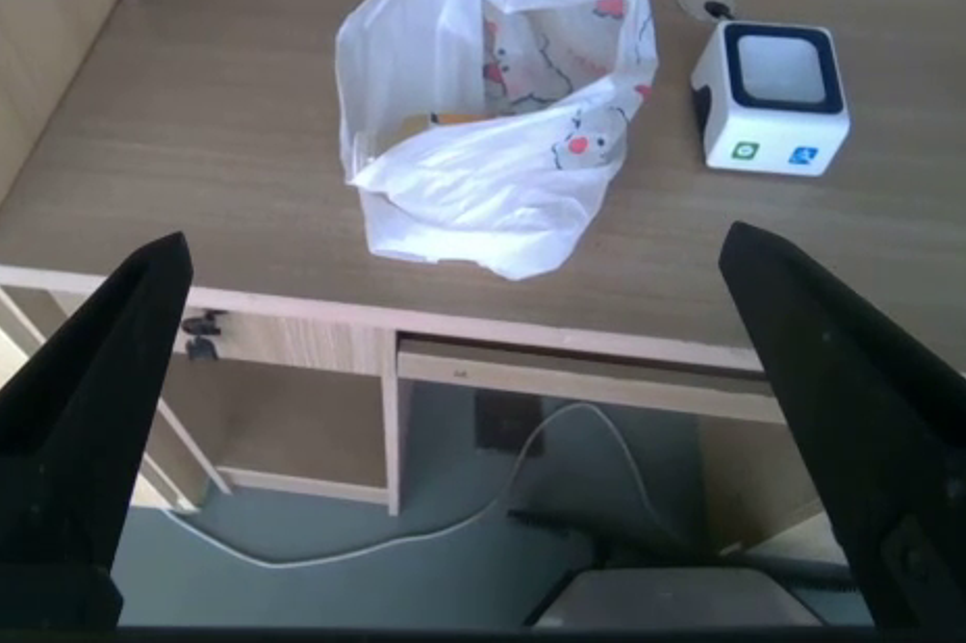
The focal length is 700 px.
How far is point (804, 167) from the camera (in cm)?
53.6
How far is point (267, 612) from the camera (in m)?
1.001
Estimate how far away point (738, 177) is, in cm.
55.0
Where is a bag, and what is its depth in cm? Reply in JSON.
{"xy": [498, 38], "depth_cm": 61.4}
